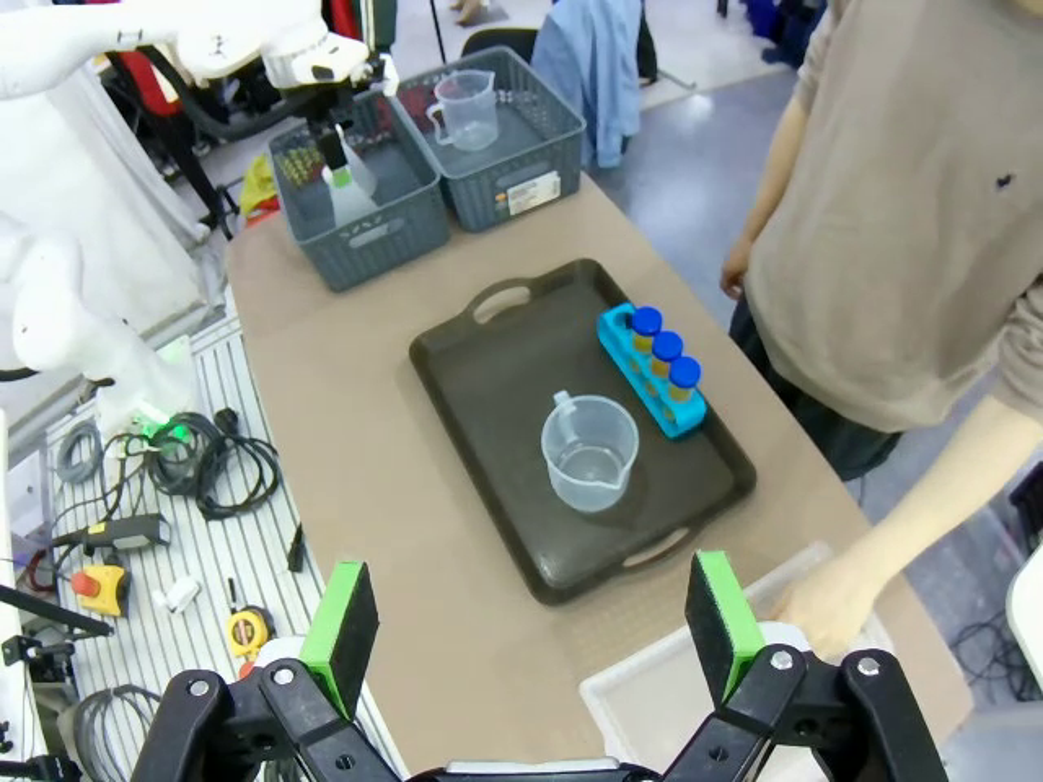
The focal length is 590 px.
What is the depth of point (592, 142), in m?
1.979
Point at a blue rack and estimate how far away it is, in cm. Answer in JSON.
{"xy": [675, 416], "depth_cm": 64.8}
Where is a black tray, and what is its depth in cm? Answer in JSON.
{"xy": [494, 373], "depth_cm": 75.7}
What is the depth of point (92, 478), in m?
0.910
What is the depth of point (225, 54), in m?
0.517
